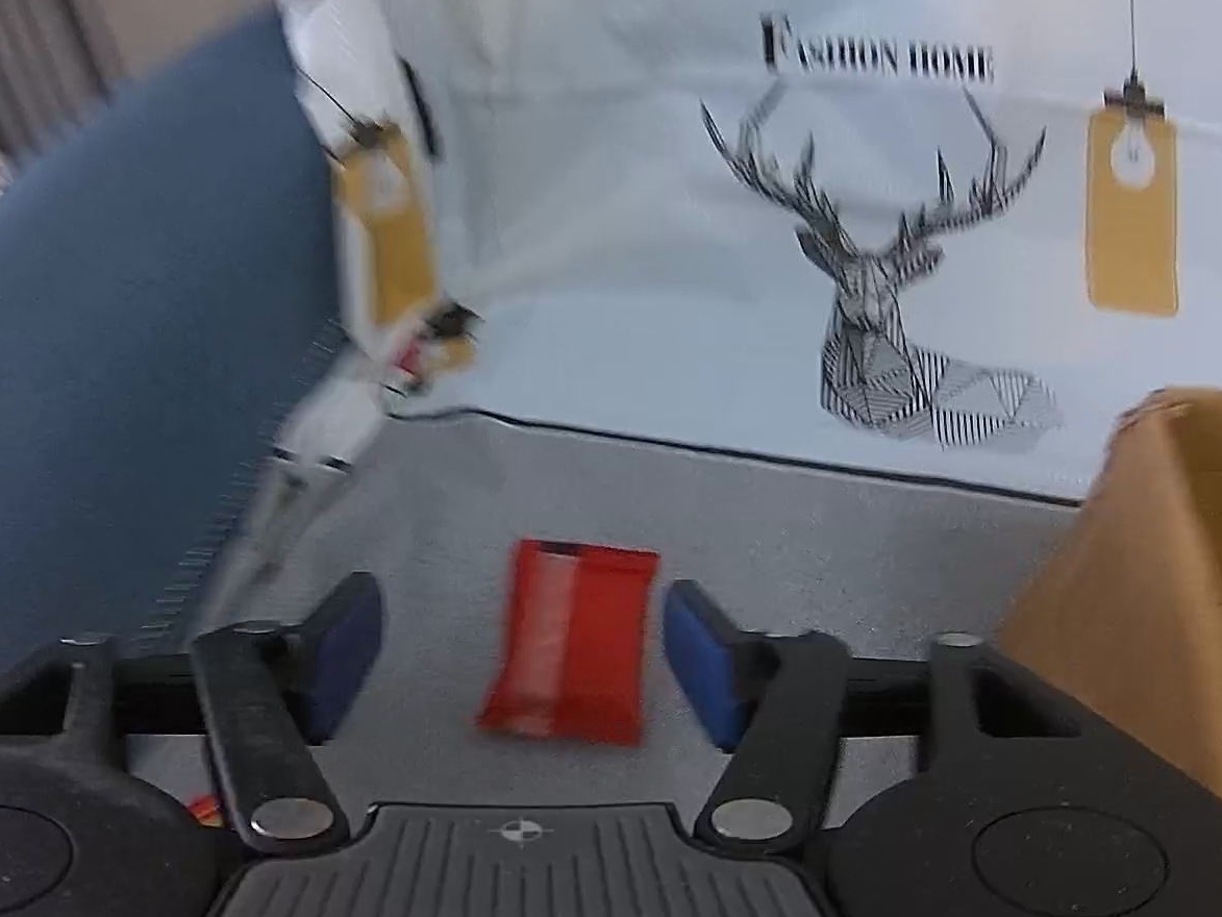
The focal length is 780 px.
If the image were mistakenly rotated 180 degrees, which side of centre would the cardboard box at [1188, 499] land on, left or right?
Left
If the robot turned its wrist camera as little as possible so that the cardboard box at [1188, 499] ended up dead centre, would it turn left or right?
Right
